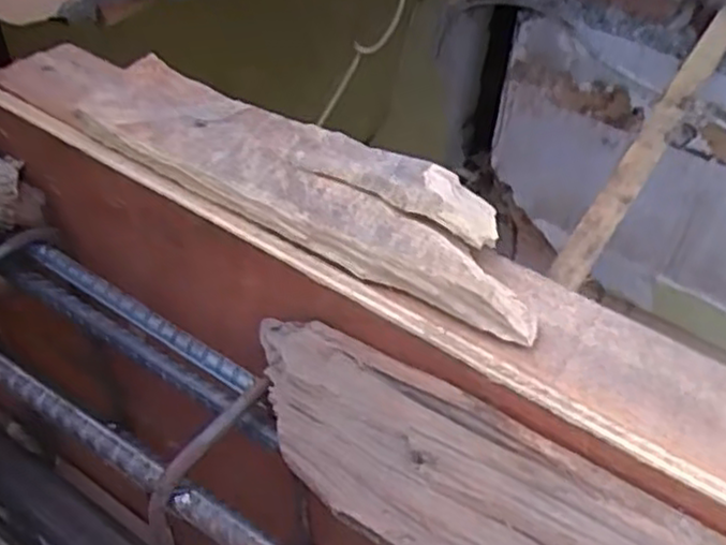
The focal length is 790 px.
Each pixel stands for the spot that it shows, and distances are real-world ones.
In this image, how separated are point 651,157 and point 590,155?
20.03 inches

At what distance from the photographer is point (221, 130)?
384 mm

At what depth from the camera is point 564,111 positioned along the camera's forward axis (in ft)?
4.523

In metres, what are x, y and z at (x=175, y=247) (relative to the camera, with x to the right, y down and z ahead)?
(-0.098, -0.013, 0.412)

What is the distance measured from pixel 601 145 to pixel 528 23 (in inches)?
10.06

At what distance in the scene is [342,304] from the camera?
0.351 meters

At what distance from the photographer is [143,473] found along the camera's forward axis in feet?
1.154

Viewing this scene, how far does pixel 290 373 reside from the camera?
0.354 metres

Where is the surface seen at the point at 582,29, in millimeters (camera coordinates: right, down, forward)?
(359, -397, 1291)

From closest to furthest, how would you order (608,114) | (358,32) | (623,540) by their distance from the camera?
(623,540) → (358,32) → (608,114)

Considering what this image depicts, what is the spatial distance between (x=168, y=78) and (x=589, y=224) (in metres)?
0.586

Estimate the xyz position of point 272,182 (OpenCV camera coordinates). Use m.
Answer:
(-0.041, -0.041, 0.365)

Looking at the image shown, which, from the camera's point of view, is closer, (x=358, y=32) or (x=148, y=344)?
(x=148, y=344)

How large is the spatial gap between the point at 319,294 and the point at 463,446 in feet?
0.308

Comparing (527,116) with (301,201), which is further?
(527,116)

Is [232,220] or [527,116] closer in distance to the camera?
[232,220]

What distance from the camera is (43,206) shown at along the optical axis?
447 mm

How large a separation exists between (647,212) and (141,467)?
4.103 ft

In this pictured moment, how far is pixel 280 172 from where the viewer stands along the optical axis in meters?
0.367

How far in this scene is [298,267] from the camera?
361 mm

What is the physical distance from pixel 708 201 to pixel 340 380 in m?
1.162

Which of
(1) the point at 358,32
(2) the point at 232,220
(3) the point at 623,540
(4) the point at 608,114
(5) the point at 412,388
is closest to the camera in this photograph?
(3) the point at 623,540

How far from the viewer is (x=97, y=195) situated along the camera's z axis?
1.408ft
